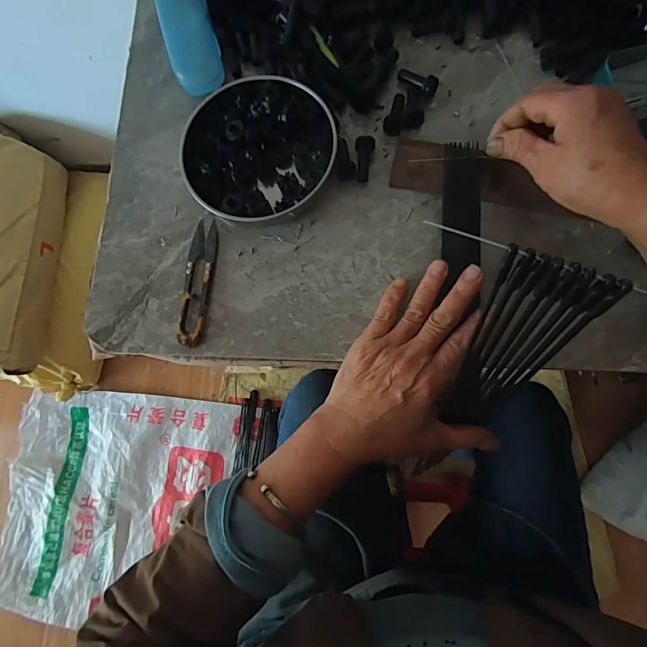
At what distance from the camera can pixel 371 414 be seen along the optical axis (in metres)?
0.287

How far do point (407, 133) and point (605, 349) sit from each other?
0.254m

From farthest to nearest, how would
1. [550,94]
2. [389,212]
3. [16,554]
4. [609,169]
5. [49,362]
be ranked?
1. [16,554]
2. [49,362]
3. [389,212]
4. [550,94]
5. [609,169]

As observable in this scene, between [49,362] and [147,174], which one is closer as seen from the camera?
[147,174]

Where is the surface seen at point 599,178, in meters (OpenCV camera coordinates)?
(0.178, -0.094, 0.248)

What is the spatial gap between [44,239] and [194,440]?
2.164 feet

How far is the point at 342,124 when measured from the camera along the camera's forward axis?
0.368 m

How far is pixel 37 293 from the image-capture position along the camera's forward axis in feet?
3.143

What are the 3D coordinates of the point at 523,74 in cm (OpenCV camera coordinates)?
(18.7, -23.3, 36.0)

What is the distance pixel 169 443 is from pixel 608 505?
117.0cm

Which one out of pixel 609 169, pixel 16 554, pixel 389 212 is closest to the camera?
pixel 609 169

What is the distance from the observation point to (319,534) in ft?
1.493

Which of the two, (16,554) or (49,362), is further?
(16,554)

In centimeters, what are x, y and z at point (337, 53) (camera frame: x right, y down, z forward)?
(1.3, -26.4, 37.7)

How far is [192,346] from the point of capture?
340 millimetres

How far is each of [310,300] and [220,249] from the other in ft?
0.323

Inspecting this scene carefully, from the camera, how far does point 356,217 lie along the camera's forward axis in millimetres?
350

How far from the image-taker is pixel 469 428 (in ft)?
0.980

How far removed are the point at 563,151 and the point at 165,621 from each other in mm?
402

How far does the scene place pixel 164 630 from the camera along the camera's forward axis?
239mm

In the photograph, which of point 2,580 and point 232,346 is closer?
point 232,346

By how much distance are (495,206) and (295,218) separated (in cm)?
17.8

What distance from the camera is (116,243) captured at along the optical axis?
0.370m
